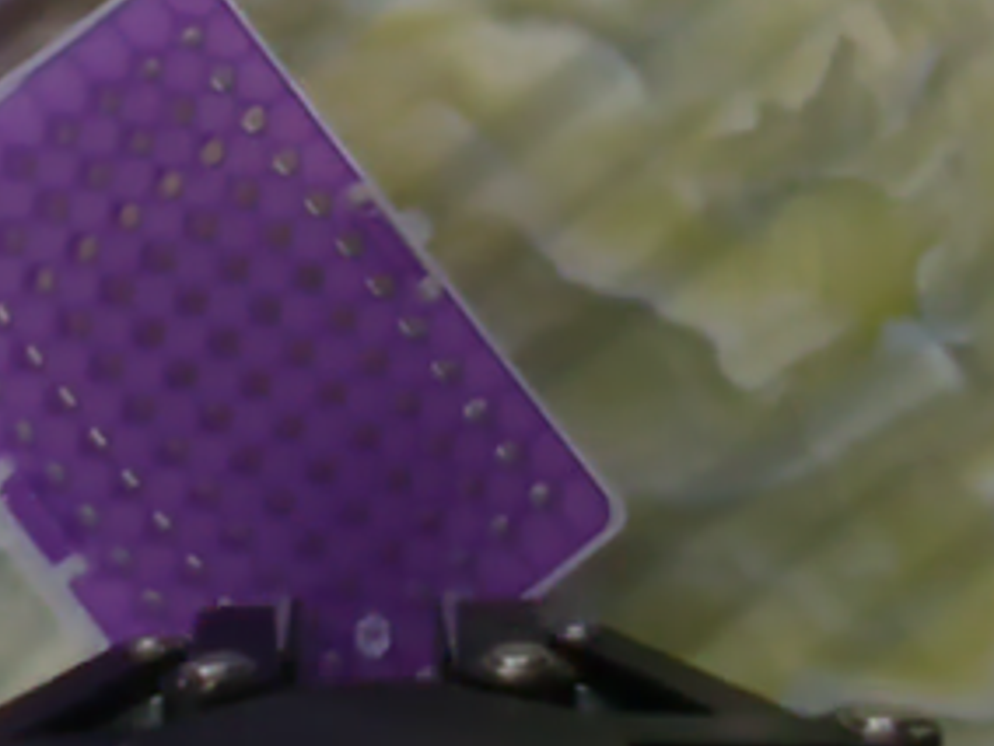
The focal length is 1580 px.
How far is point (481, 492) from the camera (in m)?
0.262
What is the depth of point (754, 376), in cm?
31.1
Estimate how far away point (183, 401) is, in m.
0.259
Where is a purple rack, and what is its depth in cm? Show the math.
Position in the image: (152, 302)
Endpoints: (21, 528), (404, 234)
Size in pixels = √((404 - 21)² + (528 - 234)²) = 483 px
Real size ≈ 7.9 cm
Distance = focal length · real size / size in pixels = 1580 · 7.9 / 483 = 25.8 cm
